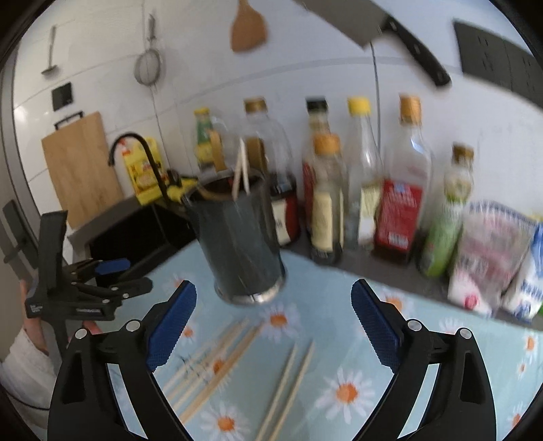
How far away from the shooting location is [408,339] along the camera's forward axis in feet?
0.195

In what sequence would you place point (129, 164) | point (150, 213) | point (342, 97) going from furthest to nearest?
point (150, 213)
point (129, 164)
point (342, 97)

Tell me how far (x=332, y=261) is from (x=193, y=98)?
0.550 meters

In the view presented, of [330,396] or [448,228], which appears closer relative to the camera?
[330,396]

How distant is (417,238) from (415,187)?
9.2 cm

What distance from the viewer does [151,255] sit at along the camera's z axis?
0.720 m

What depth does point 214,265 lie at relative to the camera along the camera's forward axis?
0.262m

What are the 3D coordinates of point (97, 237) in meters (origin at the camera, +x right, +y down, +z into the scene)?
(-0.612, 0.044, 0.549)

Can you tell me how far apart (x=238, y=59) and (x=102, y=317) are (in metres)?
0.489

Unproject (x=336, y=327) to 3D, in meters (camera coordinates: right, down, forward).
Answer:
(0.083, 0.129, 0.234)

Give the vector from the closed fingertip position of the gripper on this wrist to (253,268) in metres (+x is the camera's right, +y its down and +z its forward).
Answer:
(-0.024, 0.016, 0.127)

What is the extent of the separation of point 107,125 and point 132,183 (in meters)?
0.259

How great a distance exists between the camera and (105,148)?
0.537 meters

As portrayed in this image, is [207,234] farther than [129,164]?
No

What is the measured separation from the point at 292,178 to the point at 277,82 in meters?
0.191

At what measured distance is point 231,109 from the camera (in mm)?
429

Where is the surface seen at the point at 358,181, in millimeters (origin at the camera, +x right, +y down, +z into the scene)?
(118, -60, 263)

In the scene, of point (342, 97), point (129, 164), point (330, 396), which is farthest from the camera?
point (129, 164)

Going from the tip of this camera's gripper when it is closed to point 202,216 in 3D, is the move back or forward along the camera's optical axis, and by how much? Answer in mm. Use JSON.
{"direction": "forward", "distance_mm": 85}

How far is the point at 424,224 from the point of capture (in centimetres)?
28.6

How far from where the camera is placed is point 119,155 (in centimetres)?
59.4

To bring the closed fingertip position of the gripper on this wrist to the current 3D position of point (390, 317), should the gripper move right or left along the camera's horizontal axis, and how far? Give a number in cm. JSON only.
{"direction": "right", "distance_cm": 5.0}

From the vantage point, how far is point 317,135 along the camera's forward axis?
238mm

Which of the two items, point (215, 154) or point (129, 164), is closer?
point (215, 154)

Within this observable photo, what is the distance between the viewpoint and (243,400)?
0.550 ft

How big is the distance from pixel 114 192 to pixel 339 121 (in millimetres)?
762

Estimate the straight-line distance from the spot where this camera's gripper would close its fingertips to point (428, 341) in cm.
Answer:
9.6
